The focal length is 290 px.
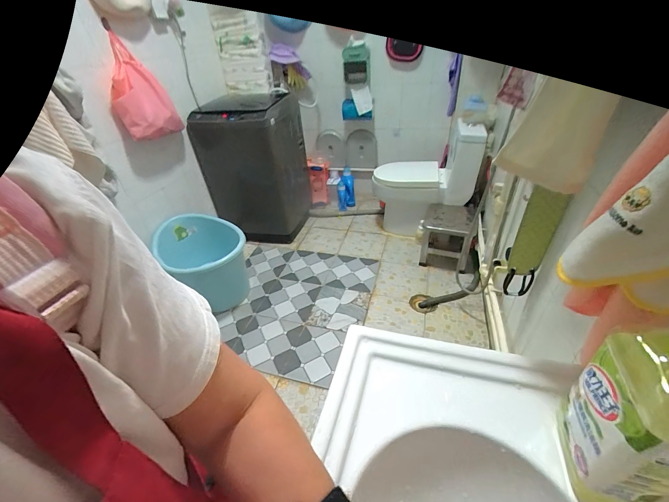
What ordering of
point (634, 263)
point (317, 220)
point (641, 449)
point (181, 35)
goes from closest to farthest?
1. point (641, 449)
2. point (634, 263)
3. point (181, 35)
4. point (317, 220)

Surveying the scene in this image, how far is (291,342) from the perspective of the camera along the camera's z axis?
1.504 meters

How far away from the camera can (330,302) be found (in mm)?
1699

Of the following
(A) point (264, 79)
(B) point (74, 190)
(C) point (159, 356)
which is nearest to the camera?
(B) point (74, 190)

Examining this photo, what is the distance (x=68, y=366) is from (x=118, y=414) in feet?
0.176

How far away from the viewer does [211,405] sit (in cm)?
25.3

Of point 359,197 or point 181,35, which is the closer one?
point 181,35

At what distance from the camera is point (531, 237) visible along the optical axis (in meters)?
0.879

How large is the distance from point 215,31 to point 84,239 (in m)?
2.246

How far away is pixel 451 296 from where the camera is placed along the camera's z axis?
1.637 meters

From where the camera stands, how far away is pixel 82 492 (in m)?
0.142

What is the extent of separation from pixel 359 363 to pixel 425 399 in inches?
4.37

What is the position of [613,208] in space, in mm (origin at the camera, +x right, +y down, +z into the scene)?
(290, -44, 302)

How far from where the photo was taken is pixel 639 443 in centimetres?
24.5

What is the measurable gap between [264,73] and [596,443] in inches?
92.46

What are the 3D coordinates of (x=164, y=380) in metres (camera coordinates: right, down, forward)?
(-0.119, 0.090, 0.203)

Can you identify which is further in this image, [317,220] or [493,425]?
[317,220]

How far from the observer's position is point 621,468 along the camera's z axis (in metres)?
0.271

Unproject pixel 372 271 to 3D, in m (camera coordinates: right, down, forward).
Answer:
(0.244, 0.129, 1.877)

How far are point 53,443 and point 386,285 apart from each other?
1.703m

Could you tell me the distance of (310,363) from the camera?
1.382 meters

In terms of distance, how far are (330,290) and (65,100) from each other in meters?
1.455
